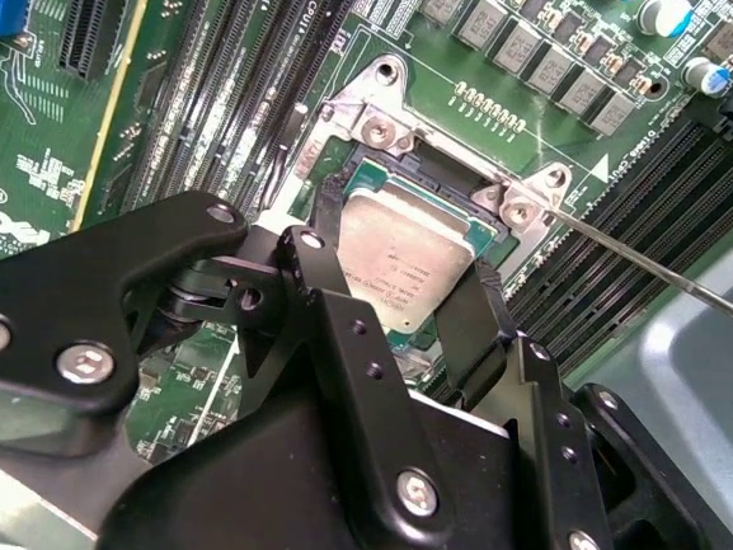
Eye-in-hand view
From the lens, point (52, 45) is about 12 centimetres away.
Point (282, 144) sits 14 centimetres from the camera.
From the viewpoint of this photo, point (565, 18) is 12 centimetres away.
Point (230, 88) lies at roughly 13 centimetres from the camera.
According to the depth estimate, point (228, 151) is 14 centimetres from the camera.
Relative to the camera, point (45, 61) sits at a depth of 13 centimetres.
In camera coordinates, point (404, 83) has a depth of 13 centimetres.
